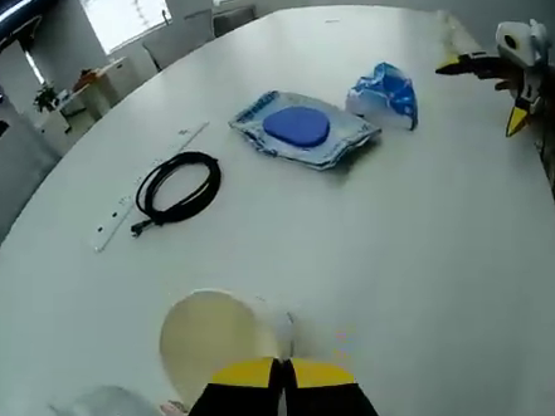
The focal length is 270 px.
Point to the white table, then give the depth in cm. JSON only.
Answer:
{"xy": [433, 280], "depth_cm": 19.9}

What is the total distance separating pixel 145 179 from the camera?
1.224 ft

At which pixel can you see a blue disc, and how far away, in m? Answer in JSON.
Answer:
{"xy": [301, 128], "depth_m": 0.357}

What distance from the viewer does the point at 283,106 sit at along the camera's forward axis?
410 millimetres

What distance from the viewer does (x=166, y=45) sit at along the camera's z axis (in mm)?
1162

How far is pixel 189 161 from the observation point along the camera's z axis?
38.5 centimetres

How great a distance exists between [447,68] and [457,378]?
454mm

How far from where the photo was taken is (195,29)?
1.285 meters

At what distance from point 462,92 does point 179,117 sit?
1.911ft

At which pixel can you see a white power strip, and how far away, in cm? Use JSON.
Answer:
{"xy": [131, 202], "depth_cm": 37.1}

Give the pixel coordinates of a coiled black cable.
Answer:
(180,186)

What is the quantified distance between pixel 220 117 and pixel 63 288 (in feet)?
1.312

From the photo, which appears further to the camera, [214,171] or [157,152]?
[157,152]

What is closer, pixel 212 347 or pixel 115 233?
pixel 212 347

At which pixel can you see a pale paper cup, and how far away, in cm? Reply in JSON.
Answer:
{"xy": [212, 343], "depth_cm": 11.0}

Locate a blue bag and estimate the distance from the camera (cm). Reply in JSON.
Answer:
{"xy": [390, 93], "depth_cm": 35.0}

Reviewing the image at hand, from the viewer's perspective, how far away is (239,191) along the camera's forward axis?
322 millimetres

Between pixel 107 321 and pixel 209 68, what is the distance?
75.0 centimetres

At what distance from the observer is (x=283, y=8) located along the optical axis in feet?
6.342

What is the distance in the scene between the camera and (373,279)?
0.214 m

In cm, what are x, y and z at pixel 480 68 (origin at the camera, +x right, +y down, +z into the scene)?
(32.2, -24.1, 29.4)

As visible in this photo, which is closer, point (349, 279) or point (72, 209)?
point (349, 279)

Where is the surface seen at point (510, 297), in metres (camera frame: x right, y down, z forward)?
(0.214, 0.075, 0.163)
